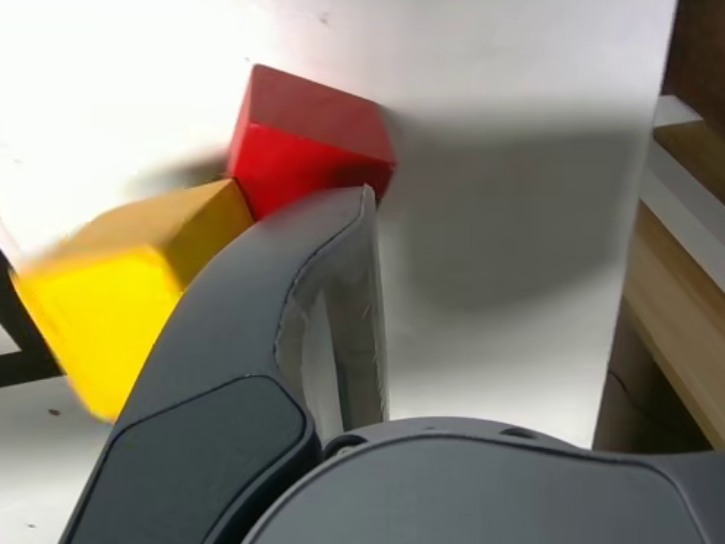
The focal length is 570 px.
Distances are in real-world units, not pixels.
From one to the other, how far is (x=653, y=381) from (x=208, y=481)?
1.570 metres

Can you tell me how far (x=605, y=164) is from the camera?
203 millimetres

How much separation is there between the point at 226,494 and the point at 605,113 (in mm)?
177

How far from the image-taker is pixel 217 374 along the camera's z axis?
0.077 m

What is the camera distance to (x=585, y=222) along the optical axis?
0.719ft

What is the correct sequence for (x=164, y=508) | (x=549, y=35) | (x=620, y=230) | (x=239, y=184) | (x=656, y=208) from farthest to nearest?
(x=656, y=208), (x=620, y=230), (x=549, y=35), (x=239, y=184), (x=164, y=508)

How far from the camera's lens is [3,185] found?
0.183m

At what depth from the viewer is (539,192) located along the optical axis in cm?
20.8

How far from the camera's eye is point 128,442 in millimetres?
71

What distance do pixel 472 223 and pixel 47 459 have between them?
0.228m

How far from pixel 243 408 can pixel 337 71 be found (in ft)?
0.412

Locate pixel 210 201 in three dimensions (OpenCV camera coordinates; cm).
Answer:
(-3.5, -1.6, 13.0)

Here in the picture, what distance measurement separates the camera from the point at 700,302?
0.682m

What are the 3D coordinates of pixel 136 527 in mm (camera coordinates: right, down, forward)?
(-24, 27, 62)

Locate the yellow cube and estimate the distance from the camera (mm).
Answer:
(131, 291), 116 mm

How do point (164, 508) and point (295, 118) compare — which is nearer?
point (164, 508)

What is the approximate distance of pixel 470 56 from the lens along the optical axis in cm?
17.2

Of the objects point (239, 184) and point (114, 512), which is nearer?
point (114, 512)
